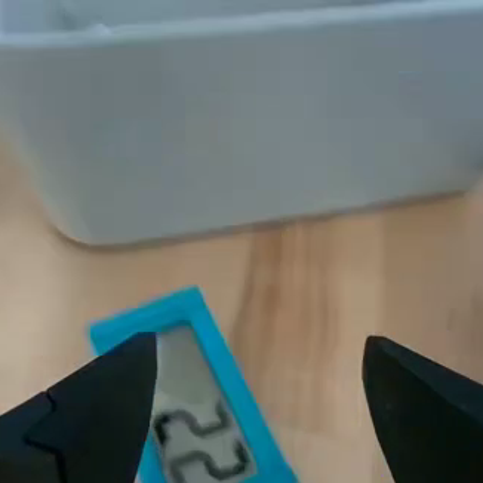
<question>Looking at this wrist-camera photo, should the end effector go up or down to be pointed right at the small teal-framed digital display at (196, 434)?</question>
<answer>down</answer>
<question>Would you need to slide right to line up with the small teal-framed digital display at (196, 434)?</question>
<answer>No.</answer>
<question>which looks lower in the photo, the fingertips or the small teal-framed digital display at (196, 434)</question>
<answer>The small teal-framed digital display at (196, 434).</answer>
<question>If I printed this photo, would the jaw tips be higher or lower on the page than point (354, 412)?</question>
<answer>Higher.</answer>
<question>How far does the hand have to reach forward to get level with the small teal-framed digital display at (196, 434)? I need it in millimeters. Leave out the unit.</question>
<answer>5</answer>
